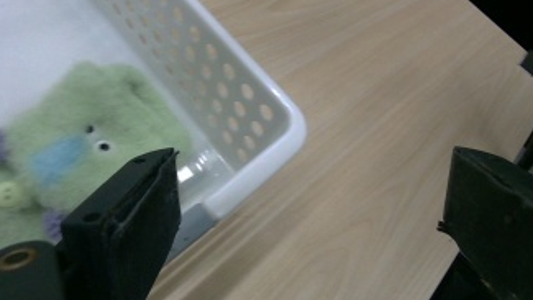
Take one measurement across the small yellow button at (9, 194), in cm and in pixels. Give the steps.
True size ≈ 1.1 cm
Edge pixels: (9, 182), (9, 209)
Size in the image = 209 − 182 = 27 px
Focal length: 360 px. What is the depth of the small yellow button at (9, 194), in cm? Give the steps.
Depth = focal length × true size / size in the image = 360 × 1.1 / 27 = 14.7 cm
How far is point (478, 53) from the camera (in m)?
0.40
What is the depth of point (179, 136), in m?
0.19
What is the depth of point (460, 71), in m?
0.37
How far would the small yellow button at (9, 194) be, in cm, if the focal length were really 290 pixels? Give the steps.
Depth = focal length × true size / size in the image = 290 × 1.1 / 27 = 11.8 cm
